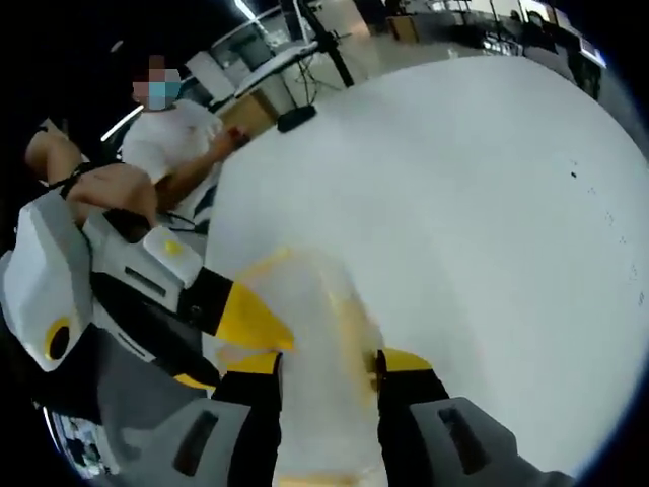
**please estimate depth for the white shirt located at (177, 152)
A rough figure will do. Answer in a sentence.**
The white shirt located at (177, 152) sits about 0.60 m away.

**I'd like the distance from the camera to point (275, 163). A rough figure will do. Tell me briefly.**
About 0.38 m from the camera.

**Which is farther from the spot the photo was taken from, point (330, 109) or point (372, 161)? Answer in a sentence.**
Point (330, 109) is the more distant one.

**For this image, determine the depth of point (475, 98). A rough figure will do. Answer in a sentence.**
The depth is 0.26 m.

**Depth of point (264, 335) from the viewer? A rough figure will do. Answer in a sentence.**
I'd estimate 0.10 m.

**what is distance of point (350, 134) to the camera
A rough figure will do. Answer in a sentence.**
It's about 0.33 m away.

**what is distance of point (326, 145) to the camera
A rough figure will do. Tell me briefly.**
0.34 m or so.

